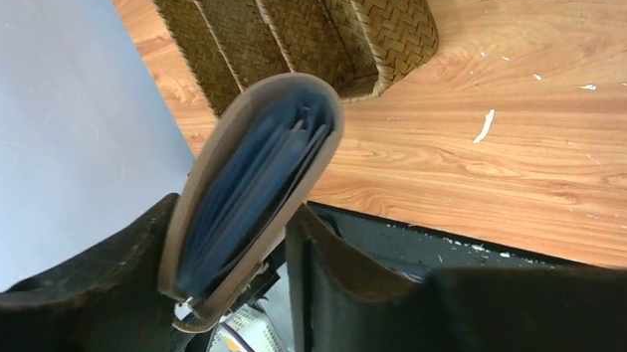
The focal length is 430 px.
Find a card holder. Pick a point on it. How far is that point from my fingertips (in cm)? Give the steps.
Where the fingertips would meet: at (236, 197), depth ≈ 14.9 cm
Card holder: at (254, 178), depth ≈ 11.6 cm
Forward = object depth - fingertip depth = 11.6 - 14.9 = -3.3 cm
Right of the fingertips ≈ 0.6 cm
Down from the fingertips ≈ -0.9 cm
Distance = √(forward² + right² + down²) = √((-3.3)² + 0.6² + (-0.9)²) = 3.5 cm
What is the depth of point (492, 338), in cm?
3.0
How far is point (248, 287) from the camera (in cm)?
52.9
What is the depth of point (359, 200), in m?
0.467
